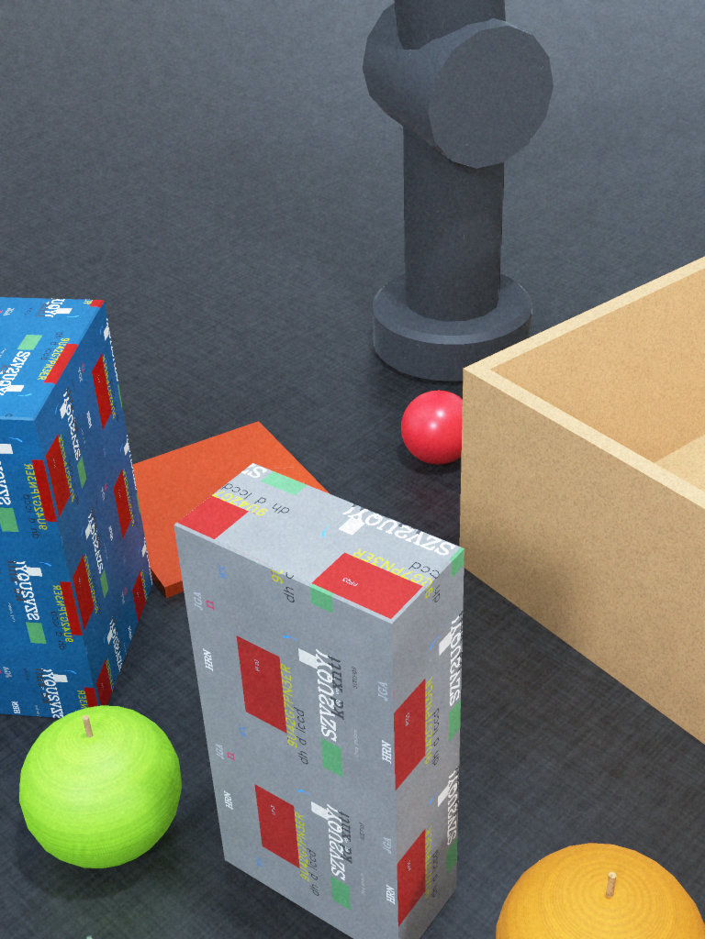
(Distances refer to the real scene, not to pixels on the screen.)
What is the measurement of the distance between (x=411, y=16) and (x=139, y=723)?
417 millimetres

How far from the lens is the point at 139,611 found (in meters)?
0.62

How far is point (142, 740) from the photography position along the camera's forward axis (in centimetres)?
48.9

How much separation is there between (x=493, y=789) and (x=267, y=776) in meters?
0.12

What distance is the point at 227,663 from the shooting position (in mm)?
427

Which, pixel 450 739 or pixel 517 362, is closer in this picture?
pixel 450 739

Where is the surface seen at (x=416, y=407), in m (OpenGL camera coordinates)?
(0.036, 0.035, -0.704)

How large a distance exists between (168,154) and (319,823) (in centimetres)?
81.3

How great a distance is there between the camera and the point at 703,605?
1.680 ft

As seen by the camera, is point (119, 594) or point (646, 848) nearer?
point (646, 848)

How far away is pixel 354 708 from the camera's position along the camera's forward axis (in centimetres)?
39.5

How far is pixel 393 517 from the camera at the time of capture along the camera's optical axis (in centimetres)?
68.5

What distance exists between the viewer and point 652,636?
547mm

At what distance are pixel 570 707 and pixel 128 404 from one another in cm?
36.0

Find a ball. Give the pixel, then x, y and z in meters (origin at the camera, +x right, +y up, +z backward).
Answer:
[433,427], at (0.046, 0.023, -0.696)

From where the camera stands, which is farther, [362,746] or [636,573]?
[636,573]

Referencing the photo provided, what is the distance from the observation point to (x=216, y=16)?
1475mm

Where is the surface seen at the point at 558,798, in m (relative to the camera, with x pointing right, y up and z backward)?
(0.087, -0.140, -0.526)
